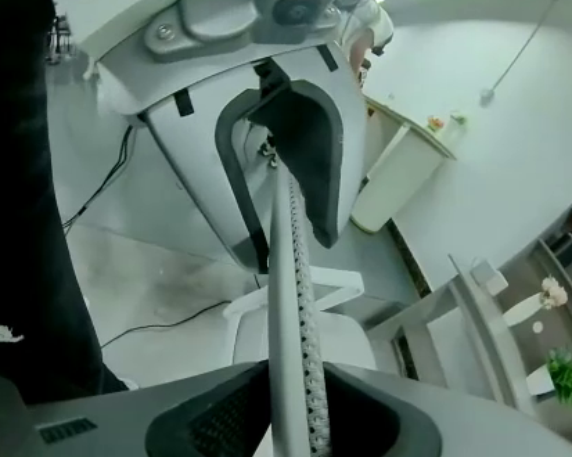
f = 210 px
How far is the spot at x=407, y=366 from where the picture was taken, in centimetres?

98.6 cm

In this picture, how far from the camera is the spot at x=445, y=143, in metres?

1.296 m

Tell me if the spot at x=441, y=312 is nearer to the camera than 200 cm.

Yes

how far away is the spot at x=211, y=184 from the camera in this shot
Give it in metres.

0.089 m

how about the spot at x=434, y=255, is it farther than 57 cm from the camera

Yes

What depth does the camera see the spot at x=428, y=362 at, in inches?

30.2 in

